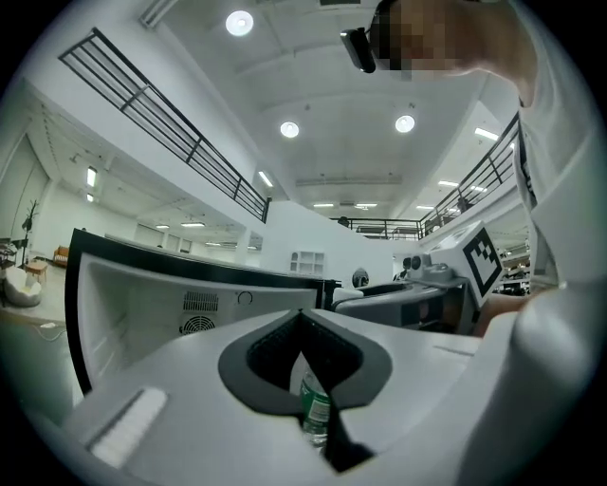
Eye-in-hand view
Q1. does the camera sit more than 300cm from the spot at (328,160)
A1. Yes

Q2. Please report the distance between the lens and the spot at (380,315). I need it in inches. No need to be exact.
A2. 4in

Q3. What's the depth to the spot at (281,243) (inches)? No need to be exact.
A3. 177in

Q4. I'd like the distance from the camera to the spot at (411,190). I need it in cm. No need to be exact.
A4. 579cm

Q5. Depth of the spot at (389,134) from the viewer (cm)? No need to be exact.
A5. 382cm

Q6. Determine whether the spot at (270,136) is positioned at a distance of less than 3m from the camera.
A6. No

